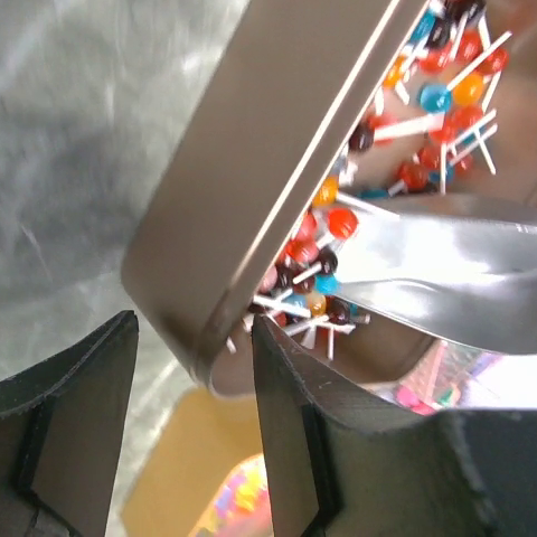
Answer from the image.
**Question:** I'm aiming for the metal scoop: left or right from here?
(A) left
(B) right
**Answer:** B

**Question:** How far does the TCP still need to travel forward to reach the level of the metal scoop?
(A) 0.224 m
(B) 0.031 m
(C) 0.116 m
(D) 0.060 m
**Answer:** D

